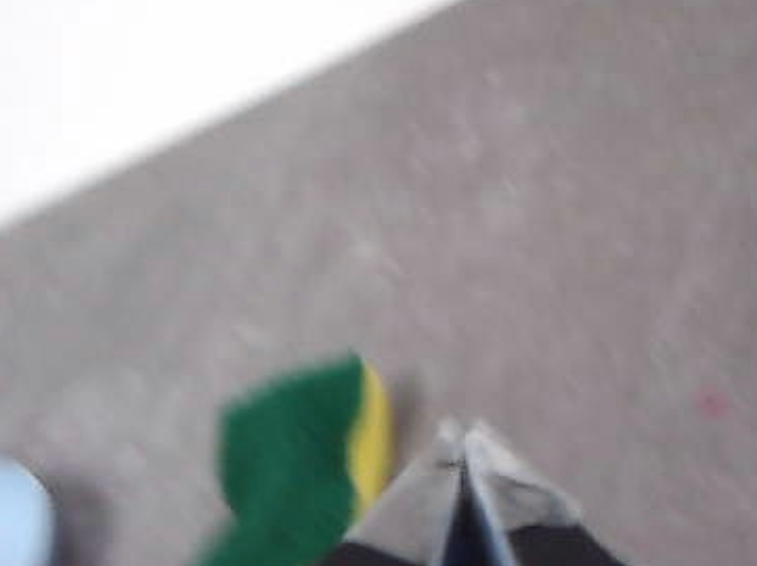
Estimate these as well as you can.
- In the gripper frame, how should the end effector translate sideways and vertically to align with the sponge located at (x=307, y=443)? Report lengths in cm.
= 5.6 left, then 10.8 down
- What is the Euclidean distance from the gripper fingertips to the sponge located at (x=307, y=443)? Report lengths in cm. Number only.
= 21.8
